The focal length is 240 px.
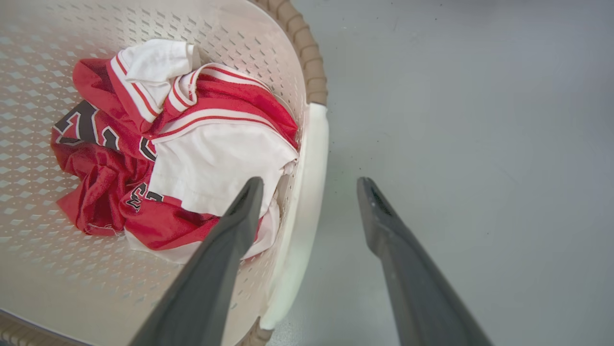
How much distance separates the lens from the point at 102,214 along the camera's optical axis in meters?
0.248

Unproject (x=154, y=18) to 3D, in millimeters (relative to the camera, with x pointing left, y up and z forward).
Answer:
(122, 122, 186)

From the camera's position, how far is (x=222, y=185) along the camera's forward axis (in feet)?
0.767

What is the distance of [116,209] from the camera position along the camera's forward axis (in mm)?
252

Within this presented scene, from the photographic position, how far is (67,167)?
0.857ft

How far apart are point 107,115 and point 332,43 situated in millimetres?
263

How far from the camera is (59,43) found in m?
0.213

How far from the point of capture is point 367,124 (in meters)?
0.273

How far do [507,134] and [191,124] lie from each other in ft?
1.130

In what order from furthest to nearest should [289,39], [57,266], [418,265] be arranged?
[57,266]
[289,39]
[418,265]

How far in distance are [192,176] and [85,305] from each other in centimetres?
12.8

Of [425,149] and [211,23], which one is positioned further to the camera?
[425,149]

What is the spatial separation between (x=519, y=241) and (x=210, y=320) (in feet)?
1.111

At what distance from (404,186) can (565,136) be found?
0.649ft

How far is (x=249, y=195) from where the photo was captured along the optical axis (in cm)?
10.0

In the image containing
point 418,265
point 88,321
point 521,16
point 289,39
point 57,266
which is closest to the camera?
point 418,265

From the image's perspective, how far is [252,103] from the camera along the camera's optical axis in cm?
23.8

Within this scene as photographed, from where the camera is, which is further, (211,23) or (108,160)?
(108,160)

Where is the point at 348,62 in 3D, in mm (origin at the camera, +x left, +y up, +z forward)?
(-50, 124, 270)

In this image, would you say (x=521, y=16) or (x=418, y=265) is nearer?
(x=418, y=265)

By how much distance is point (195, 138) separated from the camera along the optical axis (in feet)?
0.748

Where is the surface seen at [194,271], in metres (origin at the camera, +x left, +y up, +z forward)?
(0.033, -0.030, 0.070)

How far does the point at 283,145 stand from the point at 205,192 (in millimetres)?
89
